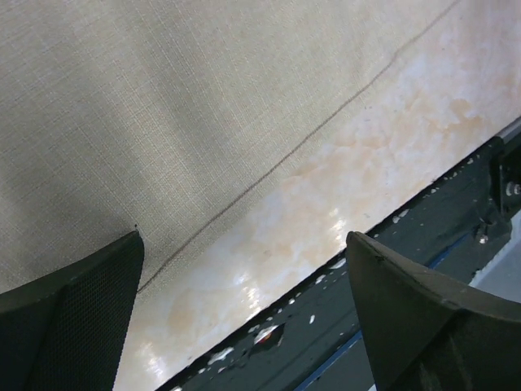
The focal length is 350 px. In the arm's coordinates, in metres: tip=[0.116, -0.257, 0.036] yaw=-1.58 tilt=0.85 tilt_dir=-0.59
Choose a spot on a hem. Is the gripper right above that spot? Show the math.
Hem: at (284, 155)
Spot straight below the gripper: (213, 225)
Gap right in the picture: about 0.042 m
Gap up in the picture: about 0.032 m
Picture right, in the arm's axes = (cos(yaw), sin(yaw)) = (cos(-1.58), sin(-1.58)) = (-0.009, -1.000)
Picture up, in the arm's axes = (-sin(yaw), cos(yaw)) = (1.000, -0.009)
Move = gap right * picture right + gap up * picture up = 0.042 * (-0.009, -1.000) + 0.032 * (1.000, -0.009) = (0.032, -0.042) m
New position = tip + move = (0.116, -0.257) + (0.032, -0.042) = (0.148, -0.299) m
Distance to move = sqrt(0.032^2 + (-0.042)^2) = 0.053 m
Lined up (within 0.02 m)? 0.053 >= 0.02, so no
